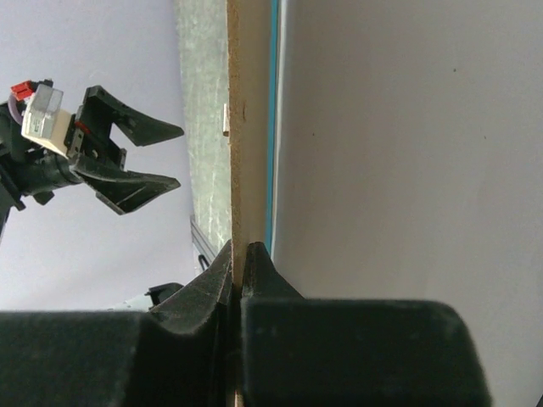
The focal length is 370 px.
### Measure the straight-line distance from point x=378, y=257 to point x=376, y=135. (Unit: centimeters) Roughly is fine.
Estimated: 10 cm.

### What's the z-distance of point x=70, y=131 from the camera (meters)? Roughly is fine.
It's 0.41 m away.

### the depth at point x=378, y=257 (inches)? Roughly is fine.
Its depth is about 12 in.

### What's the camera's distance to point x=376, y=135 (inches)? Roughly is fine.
Point x=376, y=135 sits about 11 in away.

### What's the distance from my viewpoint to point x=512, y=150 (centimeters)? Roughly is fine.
It's 19 cm away.

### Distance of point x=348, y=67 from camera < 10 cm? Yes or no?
No.

